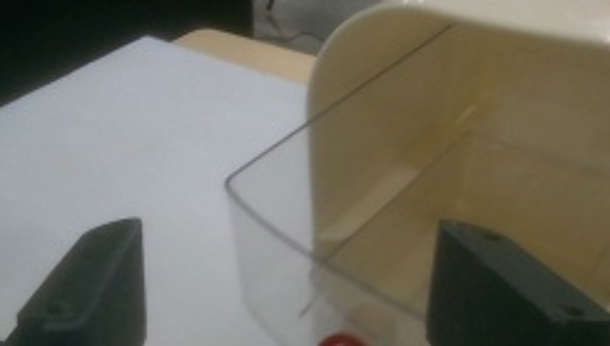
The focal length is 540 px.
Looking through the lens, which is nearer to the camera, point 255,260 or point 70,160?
point 255,260

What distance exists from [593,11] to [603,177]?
0.598 feet

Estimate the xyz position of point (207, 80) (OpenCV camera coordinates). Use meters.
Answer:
(-0.106, -0.099, 0.585)

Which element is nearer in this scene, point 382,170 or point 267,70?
point 382,170

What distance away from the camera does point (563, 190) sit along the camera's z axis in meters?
0.320

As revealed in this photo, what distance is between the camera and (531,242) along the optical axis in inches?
13.63

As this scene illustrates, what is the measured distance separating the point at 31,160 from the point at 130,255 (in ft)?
1.471

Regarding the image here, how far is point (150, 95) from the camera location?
0.562m

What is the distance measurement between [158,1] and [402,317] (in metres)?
1.244

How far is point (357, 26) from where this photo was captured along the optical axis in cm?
17.9

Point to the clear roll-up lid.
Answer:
(297,257)

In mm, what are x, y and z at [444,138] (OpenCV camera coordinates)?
(74, -18, 308)

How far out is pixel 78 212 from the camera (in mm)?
415

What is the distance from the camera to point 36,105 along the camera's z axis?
550 millimetres

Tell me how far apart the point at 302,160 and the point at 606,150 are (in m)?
0.181

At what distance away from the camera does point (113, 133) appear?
0.508m

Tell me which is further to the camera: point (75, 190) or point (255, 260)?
point (75, 190)

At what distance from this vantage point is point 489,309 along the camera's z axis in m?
0.084
